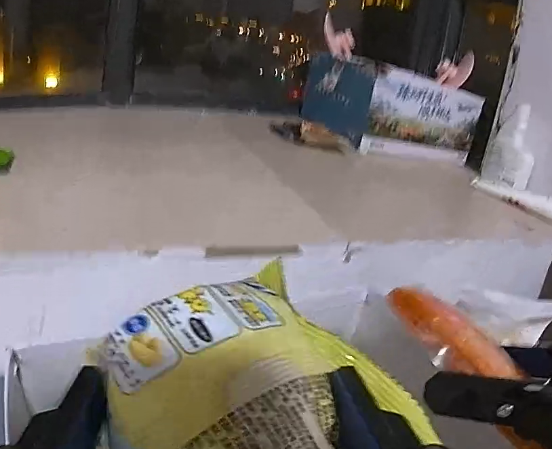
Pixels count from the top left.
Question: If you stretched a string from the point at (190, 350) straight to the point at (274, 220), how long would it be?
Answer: Roughly 31.0 centimeters.

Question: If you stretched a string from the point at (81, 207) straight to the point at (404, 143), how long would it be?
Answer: Roughly 59.5 centimeters.

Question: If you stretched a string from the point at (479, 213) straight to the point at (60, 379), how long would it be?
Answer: Roughly 58.0 centimeters.

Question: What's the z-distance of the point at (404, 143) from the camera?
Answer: Approximately 75.3 centimeters.

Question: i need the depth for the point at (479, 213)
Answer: The camera is 58.0 centimeters from the point at (479, 213).

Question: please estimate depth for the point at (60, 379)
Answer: Roughly 22.9 centimeters from the viewpoint.

